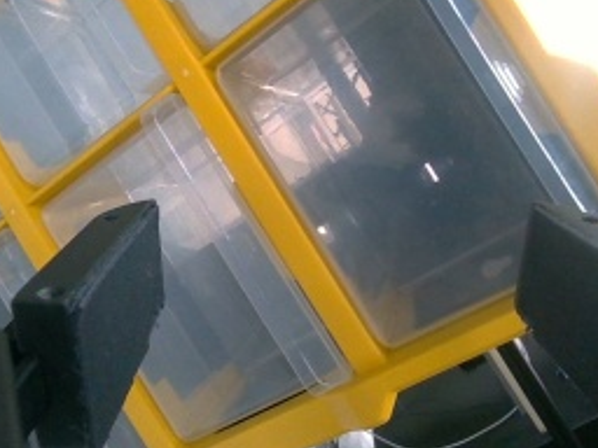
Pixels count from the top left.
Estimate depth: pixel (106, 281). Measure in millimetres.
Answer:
Close to 76 mm.
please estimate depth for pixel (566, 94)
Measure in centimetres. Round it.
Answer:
14 cm.
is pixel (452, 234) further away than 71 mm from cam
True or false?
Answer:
true
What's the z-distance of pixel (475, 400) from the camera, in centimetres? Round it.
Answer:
Approximately 183 cm.
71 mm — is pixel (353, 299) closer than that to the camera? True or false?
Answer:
false
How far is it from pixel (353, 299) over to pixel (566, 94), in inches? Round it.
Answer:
Approximately 4 in.
